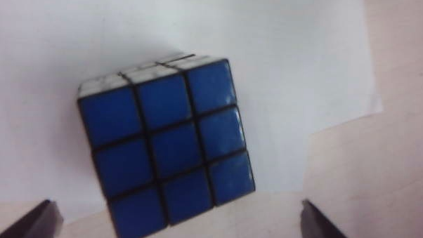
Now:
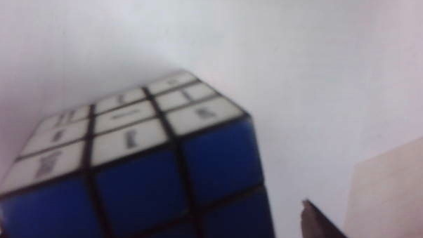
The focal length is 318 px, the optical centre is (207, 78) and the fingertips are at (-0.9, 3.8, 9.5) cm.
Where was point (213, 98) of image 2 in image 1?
[205, 58]
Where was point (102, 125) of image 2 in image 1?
[132, 74]
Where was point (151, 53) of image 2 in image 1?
[161, 39]
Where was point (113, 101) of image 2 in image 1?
[135, 68]
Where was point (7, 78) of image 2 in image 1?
[63, 46]
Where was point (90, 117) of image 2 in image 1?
[121, 75]
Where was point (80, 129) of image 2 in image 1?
[116, 79]
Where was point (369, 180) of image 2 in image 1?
[322, 147]
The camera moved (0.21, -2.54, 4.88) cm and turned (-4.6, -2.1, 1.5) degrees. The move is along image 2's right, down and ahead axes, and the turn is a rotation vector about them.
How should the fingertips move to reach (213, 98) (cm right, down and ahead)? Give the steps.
Match in image 1: (205, 58)
Lens distortion: small
With the camera's turn undone = (205, 58) rotated by (4.6, 2.1, -1.5) degrees = (216, 32)
Parallax in y = 32 - 98 = -66 px
Pixels from centre = 32 - 78 = -46 px
Depth = (focal length · move down - pixels from centre · move ahead) / parallax = (318 · (-2.54) - (-46) · 4.88) / (-66) = (-807.72 - (-224.48)) / (-66) = -583.24 / (-66) = 8.8 cm
Right of the camera = (x - centre x) · depth / focal length = (213 - 207) · 8.8 / 318 = 0.2 cm
Down from the camera = (y - centre y) · depth / focal length = (98 - 78) · 8.8 / 318 = 0.6 cm
Offset = (right, down, depth) - fingertips = (0.2, 0.6, 8.8) - (-0.9, 3.8, 9.5) = (1.1, -3.2, -0.7) cm
Between the fingers? no
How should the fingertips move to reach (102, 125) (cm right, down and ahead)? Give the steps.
Match in image 1: (132, 74)
Lens distortion: small
With the camera's turn undone = (132, 74) rotated by (4.6, 2.1, -1.5) degrees = (144, 50)
Parallax in y = 50 - 125 = -75 px
Pixels from centre = 50 - 78 = -28 px
Depth = (focal length · move down - pixels from centre · move ahead) / parallax = (318 · (-2.54) - (-28) · 4.88) / (-75) = (-807.72 - (-136.64)) / (-75) = -671.08 / (-75) = 8.9 cm
Right of the camera = (x - centre x) · depth / focal length = (102 - 207) · 8.9 / 318 = -2.9 cm
Down from the camera = (y - centre y) · depth / focal length = (125 - 78) · 8.9 / 318 = 1.3 cm
Offset = (right, down, depth) - fingertips = (-2.9, 1.3, 8.9) - (-0.9, 3.8, 9.5) = (-2.0, -2.5, -0.6) cm
Between the fingers? no
